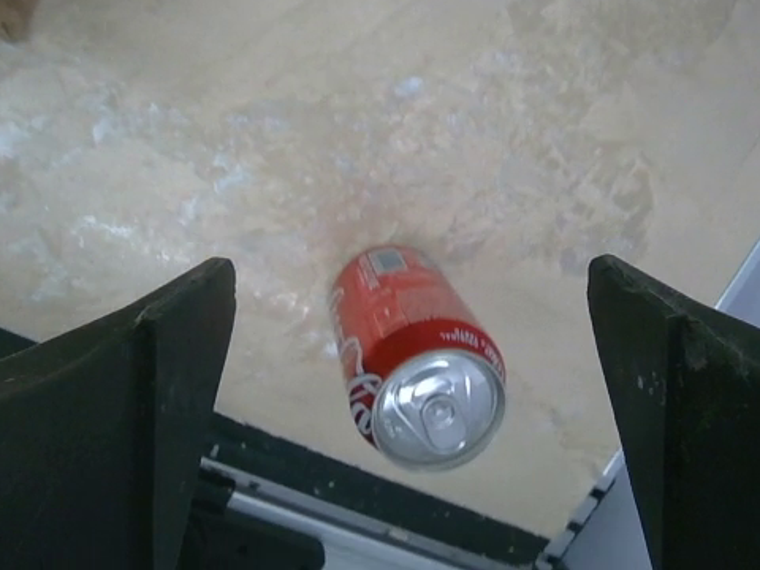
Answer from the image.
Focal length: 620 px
Q1. Along the gripper's pointing direction, how far is the fingertip plane from the Coke can?
A1. 1.7 cm

Q2. what's the side-to-side gap from the fingers to the Coke can
A2. Right 0.3 cm

